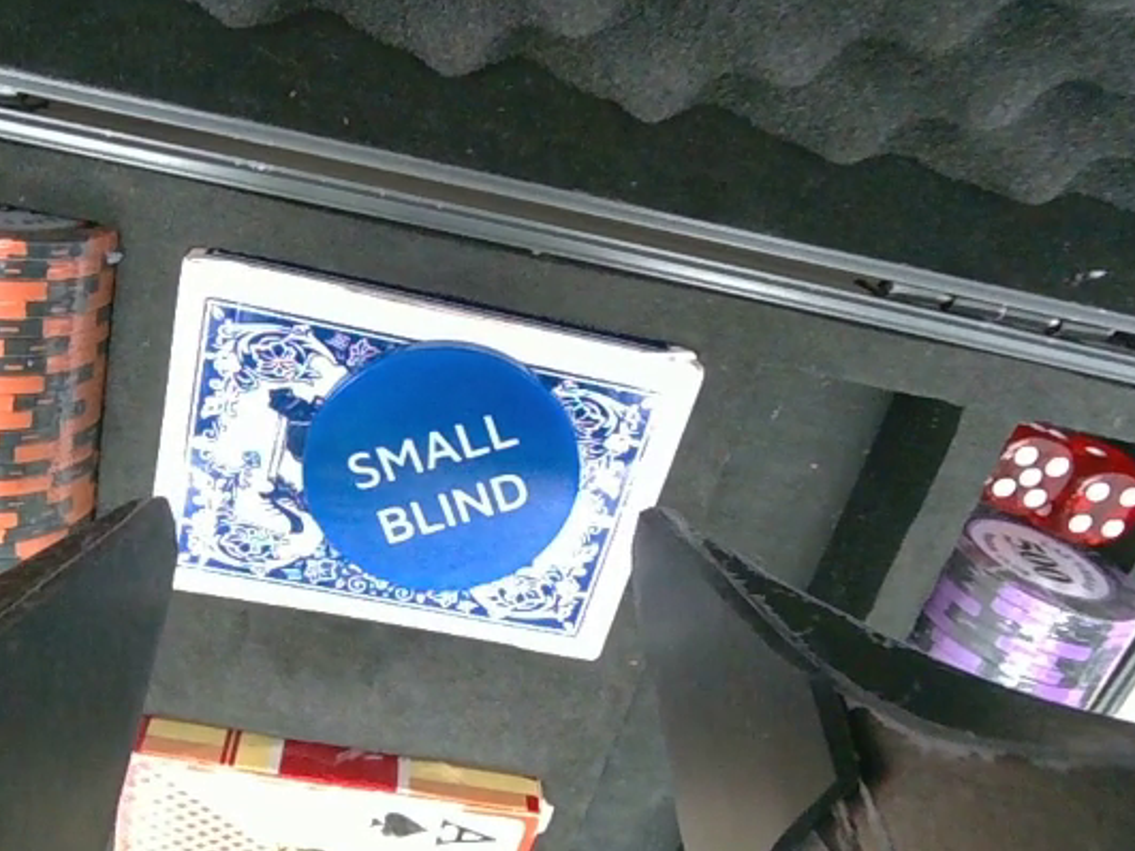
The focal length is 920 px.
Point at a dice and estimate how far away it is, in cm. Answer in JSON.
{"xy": [1031, 480], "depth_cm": 18.1}
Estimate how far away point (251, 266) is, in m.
0.150
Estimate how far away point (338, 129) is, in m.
0.140
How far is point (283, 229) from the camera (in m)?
0.152
